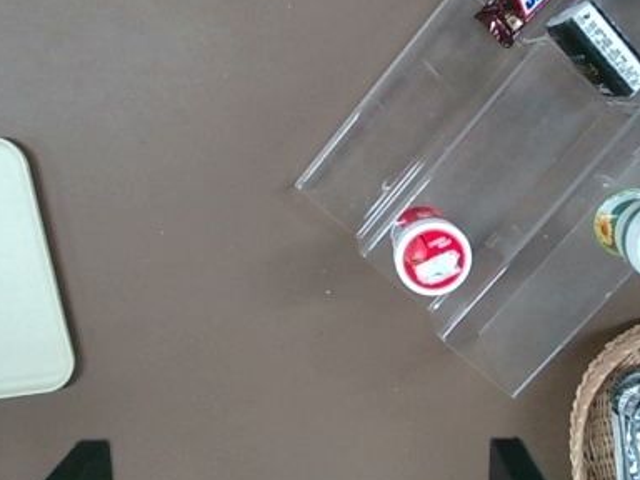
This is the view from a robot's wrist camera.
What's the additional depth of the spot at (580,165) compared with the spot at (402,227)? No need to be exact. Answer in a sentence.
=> Seen from the camera, the spot at (580,165) lies further off than the spot at (402,227) by about 160 mm.
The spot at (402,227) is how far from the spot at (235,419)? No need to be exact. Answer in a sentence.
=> The Euclidean distance from the spot at (235,419) to the spot at (402,227) measures 333 mm.
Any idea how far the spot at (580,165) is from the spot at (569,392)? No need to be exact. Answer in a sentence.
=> The distance separating the spot at (580,165) and the spot at (569,392) is roughly 230 mm.
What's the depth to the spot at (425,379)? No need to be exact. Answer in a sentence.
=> The z-distance from the camera to the spot at (425,379) is 654 mm.
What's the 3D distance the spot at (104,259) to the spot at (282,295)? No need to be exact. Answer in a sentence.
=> distance from the spot at (104,259) to the spot at (282,295) is roughly 175 mm
